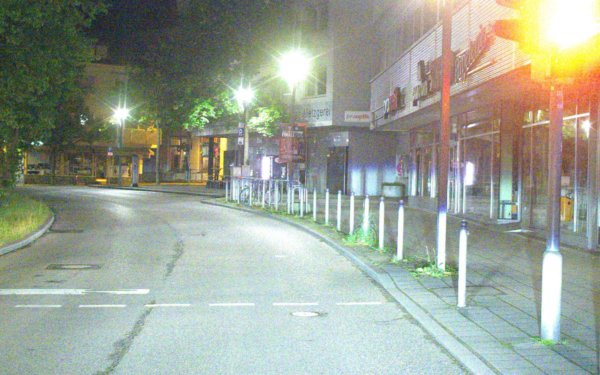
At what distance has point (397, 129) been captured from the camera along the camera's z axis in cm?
4244

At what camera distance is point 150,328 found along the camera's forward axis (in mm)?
10362

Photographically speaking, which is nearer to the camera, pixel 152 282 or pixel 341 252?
pixel 152 282

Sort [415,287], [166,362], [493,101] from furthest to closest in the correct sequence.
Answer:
1. [493,101]
2. [415,287]
3. [166,362]

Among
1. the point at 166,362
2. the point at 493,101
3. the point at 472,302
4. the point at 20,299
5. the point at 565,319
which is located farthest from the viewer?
the point at 493,101

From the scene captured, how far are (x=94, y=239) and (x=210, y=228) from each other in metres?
4.43

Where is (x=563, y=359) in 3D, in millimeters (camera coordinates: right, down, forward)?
(2026, 1318, 8369)

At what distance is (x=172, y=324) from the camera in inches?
421

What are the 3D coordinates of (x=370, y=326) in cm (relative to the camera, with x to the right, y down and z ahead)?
(69, 135, 1060)

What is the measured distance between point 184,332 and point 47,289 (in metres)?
3.94

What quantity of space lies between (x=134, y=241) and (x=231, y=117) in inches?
1247

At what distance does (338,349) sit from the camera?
9269 mm

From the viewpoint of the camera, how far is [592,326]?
1008 cm

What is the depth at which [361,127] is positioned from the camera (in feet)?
168

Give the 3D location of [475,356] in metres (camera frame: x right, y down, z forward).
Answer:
(1.40, 1.34, 8.69)

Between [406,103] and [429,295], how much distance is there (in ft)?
69.1

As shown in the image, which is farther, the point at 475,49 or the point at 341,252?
the point at 475,49

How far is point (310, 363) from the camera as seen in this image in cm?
858

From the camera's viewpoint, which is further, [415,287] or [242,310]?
[415,287]

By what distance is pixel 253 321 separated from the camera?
10.9m

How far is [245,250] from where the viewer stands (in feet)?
64.9

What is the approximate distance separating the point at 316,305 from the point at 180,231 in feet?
45.3

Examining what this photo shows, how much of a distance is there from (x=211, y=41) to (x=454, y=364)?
43.6 metres
